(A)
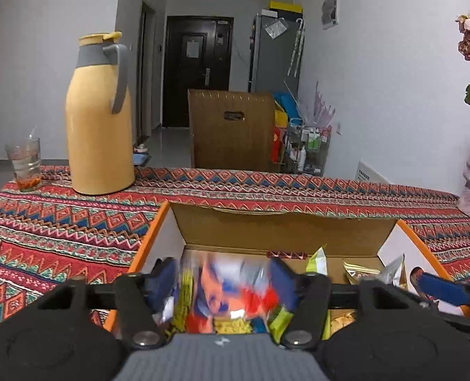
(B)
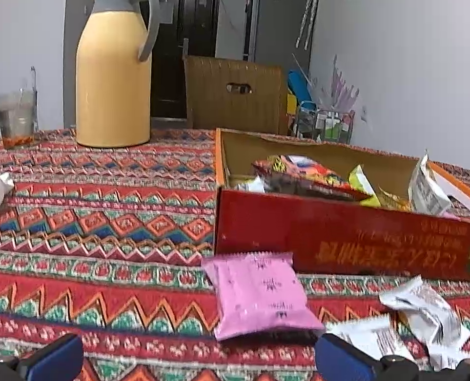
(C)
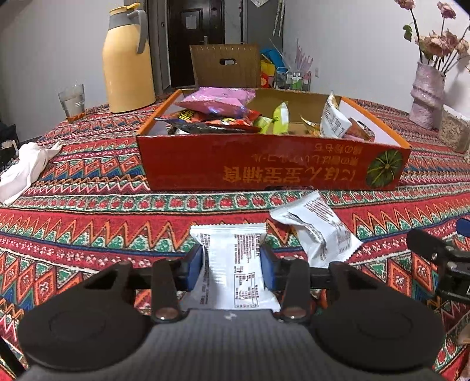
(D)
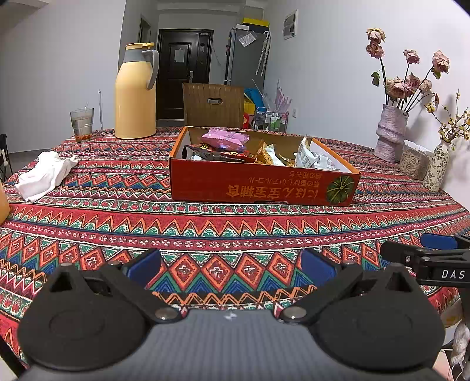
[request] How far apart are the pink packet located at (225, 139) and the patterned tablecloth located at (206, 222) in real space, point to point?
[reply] The distance from the pink packet located at (225, 139) to the patterned tablecloth located at (206, 222) is 12.9 centimeters.
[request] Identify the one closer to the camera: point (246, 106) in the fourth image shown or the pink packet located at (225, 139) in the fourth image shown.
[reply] Comparing point (246, 106) in the fourth image shown with the pink packet located at (225, 139) in the fourth image shown, the nearer to the camera is the pink packet located at (225, 139) in the fourth image shown.
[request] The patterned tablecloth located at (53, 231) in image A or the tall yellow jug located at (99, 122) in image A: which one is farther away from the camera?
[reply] Checking the patterned tablecloth located at (53, 231) in image A against the tall yellow jug located at (99, 122) in image A, the farther from the camera turns out to be the tall yellow jug.
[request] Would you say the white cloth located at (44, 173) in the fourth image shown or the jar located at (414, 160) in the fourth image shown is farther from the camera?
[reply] From the camera's viewpoint, the farther of the white cloth located at (44, 173) in the fourth image shown and the jar located at (414, 160) in the fourth image shown is the jar.
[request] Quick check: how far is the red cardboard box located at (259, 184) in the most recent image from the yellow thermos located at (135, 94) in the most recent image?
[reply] A straight line from the red cardboard box located at (259, 184) in the most recent image to the yellow thermos located at (135, 94) in the most recent image would be 48.6 centimeters long.
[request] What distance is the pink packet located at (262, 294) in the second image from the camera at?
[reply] Along the camera's viewing axis, the pink packet located at (262, 294) in the second image is 23.7 centimeters out.
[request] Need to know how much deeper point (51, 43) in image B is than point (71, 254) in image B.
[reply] With point (71, 254) in image B set to zero depth, point (51, 43) in image B sits at 206.4 centimeters.
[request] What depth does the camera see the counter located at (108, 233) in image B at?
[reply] Measured from the camera, the counter located at (108, 233) in image B is 33.0 centimeters away.
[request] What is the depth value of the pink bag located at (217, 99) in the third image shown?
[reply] Relative to the camera, the pink bag located at (217, 99) in the third image shown sits at a depth of 21.0 centimeters.
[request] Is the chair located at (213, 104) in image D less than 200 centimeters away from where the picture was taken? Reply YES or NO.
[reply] YES
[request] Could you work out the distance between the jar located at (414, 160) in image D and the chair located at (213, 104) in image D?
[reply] The actual distance between the jar located at (414, 160) in image D and the chair located at (213, 104) in image D is close to 109.4 centimeters.
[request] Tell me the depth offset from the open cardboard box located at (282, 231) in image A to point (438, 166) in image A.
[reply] Relative to the camera, point (438, 166) in image A is deeper than the open cardboard box located at (282, 231) in image A by 50.1 centimeters.
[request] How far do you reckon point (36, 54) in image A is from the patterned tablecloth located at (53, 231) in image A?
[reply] In the real scene, point (36, 54) in image A and the patterned tablecloth located at (53, 231) in image A are separated by 294.3 centimeters, point to point.
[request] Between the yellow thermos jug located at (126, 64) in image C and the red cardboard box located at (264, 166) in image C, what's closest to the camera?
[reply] Between the red cardboard box located at (264, 166) in image C and the yellow thermos jug located at (126, 64) in image C, the nearer to the camera turns out to be the red cardboard box.
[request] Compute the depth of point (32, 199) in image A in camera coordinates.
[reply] Looking through the camera, point (32, 199) in image A is about 40.1 centimeters away.
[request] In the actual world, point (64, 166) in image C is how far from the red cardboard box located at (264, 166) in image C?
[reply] The distance of point (64, 166) in image C from the red cardboard box located at (264, 166) in image C is about 33.1 centimeters.
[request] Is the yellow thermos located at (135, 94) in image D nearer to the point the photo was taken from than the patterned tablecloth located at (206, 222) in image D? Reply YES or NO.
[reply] NO
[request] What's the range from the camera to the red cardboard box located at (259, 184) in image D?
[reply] From where the picture was taken, the red cardboard box located at (259, 184) in image D is about 33.2 centimeters away.
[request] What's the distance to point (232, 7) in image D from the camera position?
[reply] By my estimate, point (232, 7) in image D is 322.6 centimeters from the camera.
